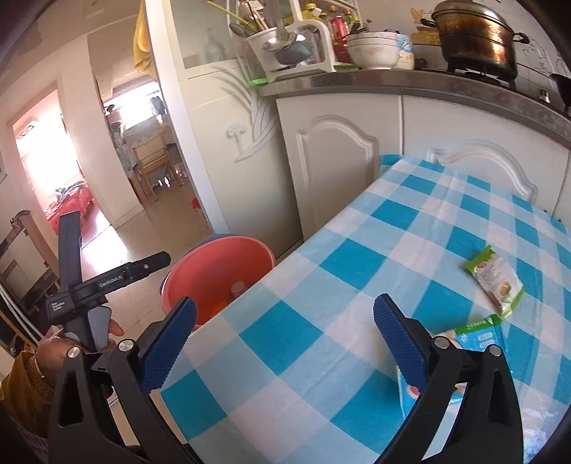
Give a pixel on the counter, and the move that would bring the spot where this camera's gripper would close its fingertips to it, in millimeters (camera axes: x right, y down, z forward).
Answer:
(357, 80), offset (154, -382, 252)

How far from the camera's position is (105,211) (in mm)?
1839

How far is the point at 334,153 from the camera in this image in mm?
584

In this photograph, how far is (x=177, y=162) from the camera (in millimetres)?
2347

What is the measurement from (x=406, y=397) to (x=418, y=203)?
271 mm

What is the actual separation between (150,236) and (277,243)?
1.285m

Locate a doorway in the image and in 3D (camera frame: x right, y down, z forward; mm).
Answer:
(150, 150), at (-1490, -933, 1921)

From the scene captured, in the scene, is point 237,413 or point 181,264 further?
point 181,264

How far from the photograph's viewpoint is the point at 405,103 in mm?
356

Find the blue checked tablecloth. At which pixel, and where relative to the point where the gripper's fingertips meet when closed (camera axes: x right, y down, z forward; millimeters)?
(392, 250), offset (121, -20, 104)

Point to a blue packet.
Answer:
[478,339]

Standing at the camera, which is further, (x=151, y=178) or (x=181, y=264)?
(x=151, y=178)

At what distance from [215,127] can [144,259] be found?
54.5 cm

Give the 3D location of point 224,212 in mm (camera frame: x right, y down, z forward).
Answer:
(-219, -82, 747)

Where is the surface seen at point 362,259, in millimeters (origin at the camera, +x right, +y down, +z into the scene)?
(83, 26, 234)

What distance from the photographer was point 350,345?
163mm

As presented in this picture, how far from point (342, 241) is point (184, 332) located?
20.9 centimetres

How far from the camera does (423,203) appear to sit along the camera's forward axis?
11.33 inches

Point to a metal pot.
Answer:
(478, 39)

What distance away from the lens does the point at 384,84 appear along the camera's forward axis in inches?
13.59

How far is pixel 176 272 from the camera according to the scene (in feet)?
1.291

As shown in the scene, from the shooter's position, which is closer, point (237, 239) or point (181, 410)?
point (181, 410)
